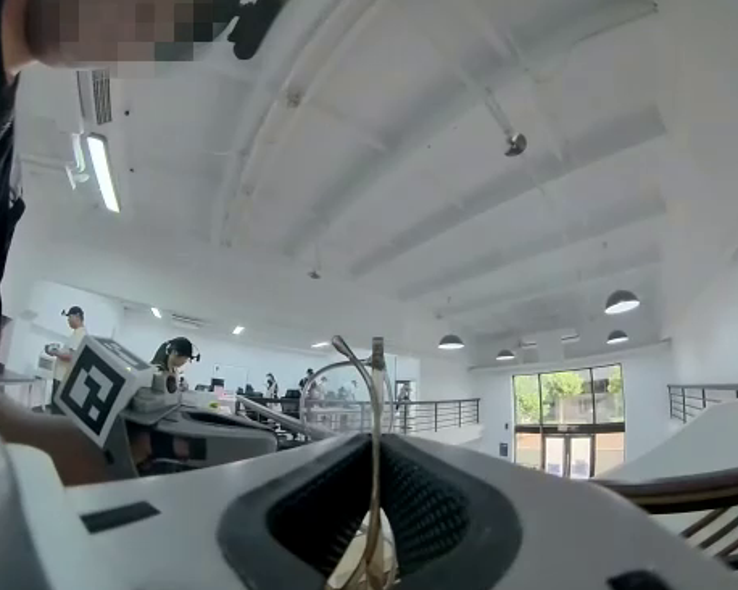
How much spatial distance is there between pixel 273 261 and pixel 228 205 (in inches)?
63.11

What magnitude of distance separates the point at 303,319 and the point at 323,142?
10.999 ft

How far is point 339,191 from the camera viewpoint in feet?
9.859

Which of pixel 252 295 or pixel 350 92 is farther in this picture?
pixel 252 295

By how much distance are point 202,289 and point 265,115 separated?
3.601m

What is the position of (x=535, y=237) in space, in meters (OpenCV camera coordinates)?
(2.773, -1.000, 3.552)

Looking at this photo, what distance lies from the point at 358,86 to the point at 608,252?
15.373 feet

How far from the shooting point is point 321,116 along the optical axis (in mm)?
2061

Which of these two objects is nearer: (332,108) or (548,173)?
(332,108)

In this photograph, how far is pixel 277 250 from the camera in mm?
4250

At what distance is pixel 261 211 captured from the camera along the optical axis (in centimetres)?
327.3

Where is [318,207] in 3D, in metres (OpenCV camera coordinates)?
(-0.703, -1.213, 3.270)

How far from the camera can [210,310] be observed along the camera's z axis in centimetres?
429.0

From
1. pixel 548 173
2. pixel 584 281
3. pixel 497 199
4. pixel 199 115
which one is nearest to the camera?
pixel 199 115

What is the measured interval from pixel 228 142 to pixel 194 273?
2845mm

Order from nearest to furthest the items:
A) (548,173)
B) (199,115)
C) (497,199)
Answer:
(199,115) < (548,173) < (497,199)

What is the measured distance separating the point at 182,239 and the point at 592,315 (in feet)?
28.568

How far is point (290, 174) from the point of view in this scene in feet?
8.944

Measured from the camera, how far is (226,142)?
213.2 cm

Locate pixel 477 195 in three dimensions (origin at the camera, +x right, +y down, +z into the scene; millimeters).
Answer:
(1442, -1352, 3000)

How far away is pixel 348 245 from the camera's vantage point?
429.5cm

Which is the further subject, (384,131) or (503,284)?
(503,284)

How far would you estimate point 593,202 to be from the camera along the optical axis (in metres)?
2.570
